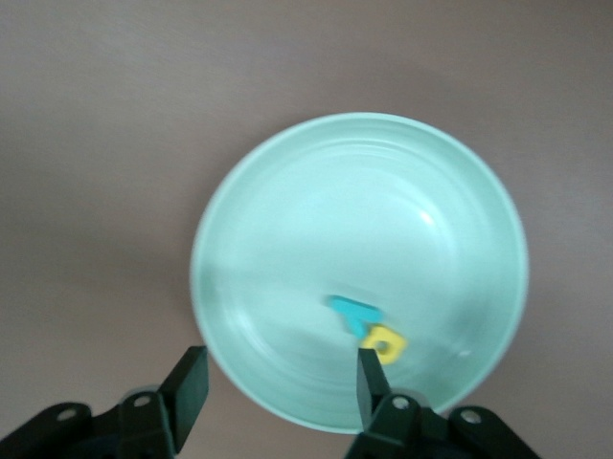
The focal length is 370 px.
[request] What's the straight distance from the point at (424, 337) over to the point at (110, 344), in centimetres?
[reply] 21.6 cm
[request] Estimate the camera's range to the point at (424, 337). I need it in centimetres.
[reply] 24.7 cm
[request] Give me the depth of the point at (495, 354). I need it in centimetres.
[reply] 23.1 cm
[request] Say the depth of the point at (397, 217). I need it in centimetres.
[reply] 23.5 cm
[request] Checking: how far is the point at (444, 91) from my camera right now, in centimetres?
[reply] 22.9 cm
[request] How far does the camera sit from the point at (495, 255), in centimetres?
[reply] 22.8 cm
[request] need distance the point at (93, 206) to the point at (495, 354)
I need it in centimetres.
[reply] 27.4 cm
